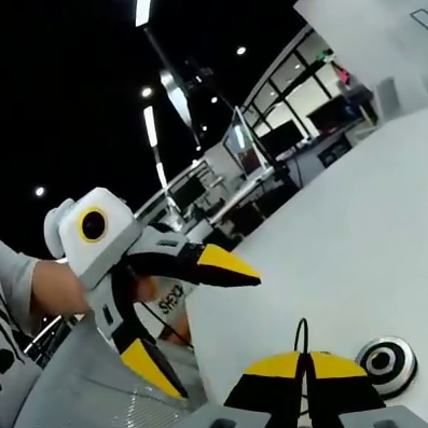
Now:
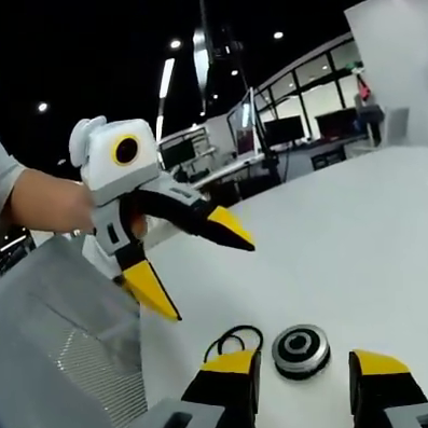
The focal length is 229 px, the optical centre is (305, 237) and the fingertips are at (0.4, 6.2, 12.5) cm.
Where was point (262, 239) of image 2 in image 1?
[285, 258]
